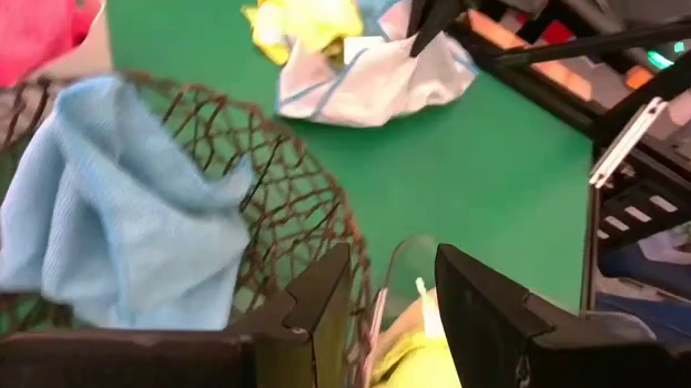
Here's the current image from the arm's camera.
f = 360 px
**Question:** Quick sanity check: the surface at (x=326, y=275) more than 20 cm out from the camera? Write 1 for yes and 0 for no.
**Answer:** 0

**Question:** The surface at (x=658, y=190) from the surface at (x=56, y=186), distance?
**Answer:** 82.4 cm

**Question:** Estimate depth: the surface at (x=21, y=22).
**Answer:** 26.6 cm

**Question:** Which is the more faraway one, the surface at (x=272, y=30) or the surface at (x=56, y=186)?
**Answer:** the surface at (x=272, y=30)

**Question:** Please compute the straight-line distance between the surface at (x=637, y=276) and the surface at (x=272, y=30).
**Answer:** 105.0 cm

